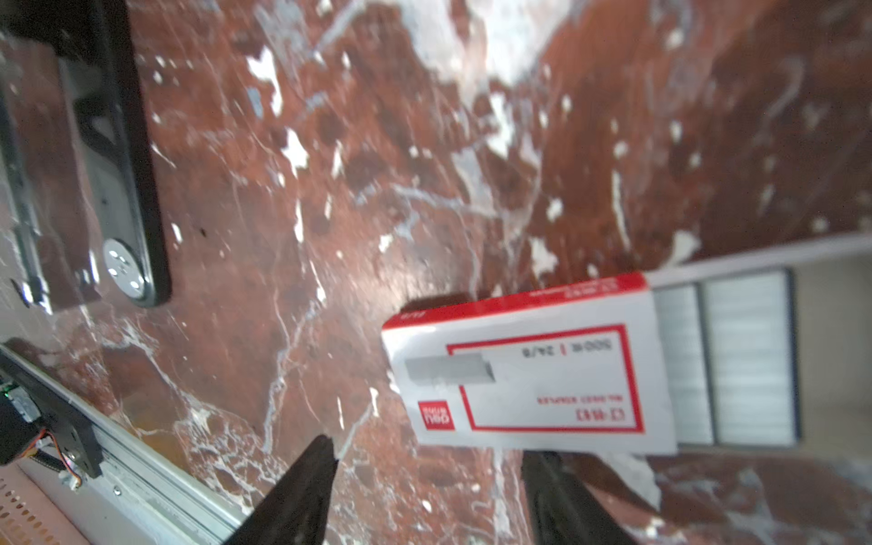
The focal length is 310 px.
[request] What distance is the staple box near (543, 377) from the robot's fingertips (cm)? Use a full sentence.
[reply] The Euclidean distance from the gripper fingertips to the staple box is 4.4 cm.
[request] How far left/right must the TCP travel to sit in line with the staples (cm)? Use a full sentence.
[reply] I need to move sideways to line up with the staples, and the move is 7.0 cm to the right.
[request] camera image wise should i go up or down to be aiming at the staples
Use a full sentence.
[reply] In the camera picture, the jaws need to travel toward the staples by going up.
